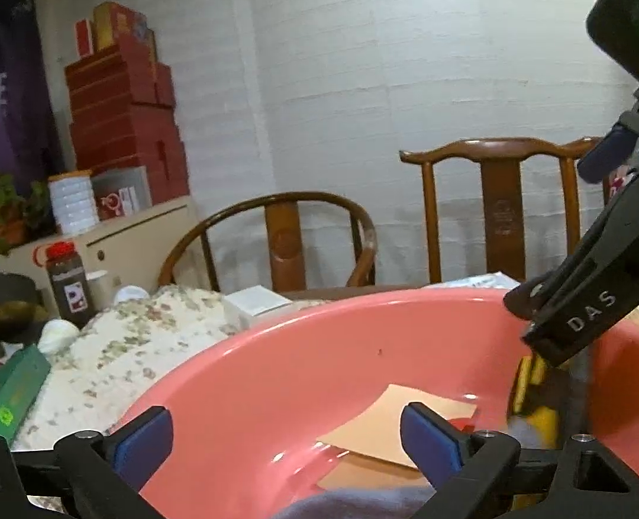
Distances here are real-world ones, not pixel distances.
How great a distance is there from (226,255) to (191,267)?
0.21 meters

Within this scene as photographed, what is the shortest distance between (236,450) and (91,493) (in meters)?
0.26

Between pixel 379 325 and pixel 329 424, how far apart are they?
0.320 feet

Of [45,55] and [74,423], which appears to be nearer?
[74,423]

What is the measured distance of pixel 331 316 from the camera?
388 mm

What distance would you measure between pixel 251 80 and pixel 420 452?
1.58 m

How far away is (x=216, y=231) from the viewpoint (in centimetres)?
159.9

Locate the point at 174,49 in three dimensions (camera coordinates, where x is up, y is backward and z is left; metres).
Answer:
(0.825, -1.512, 0.537)

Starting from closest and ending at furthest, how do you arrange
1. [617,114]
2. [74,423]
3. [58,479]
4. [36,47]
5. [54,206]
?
[58,479] < [74,423] < [54,206] < [617,114] < [36,47]

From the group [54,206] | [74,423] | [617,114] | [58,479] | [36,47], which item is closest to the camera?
[58,479]

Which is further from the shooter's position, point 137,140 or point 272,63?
point 272,63

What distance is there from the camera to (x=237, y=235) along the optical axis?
1.60m

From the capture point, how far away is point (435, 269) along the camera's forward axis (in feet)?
3.74

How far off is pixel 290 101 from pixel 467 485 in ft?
5.09

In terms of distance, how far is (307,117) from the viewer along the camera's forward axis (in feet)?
4.92

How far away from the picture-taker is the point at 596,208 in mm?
1307

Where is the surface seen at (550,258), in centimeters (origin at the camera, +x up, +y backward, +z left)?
(2.2, -144.6, -83.3)

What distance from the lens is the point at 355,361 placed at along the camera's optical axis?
1.248 feet

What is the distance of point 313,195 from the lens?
57.57 inches

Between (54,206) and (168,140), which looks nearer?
(54,206)

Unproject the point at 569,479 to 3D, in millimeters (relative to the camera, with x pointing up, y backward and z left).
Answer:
(-41, -69, -50)

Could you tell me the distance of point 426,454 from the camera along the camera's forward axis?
0.374 feet

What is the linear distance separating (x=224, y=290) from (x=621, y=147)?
1550 mm
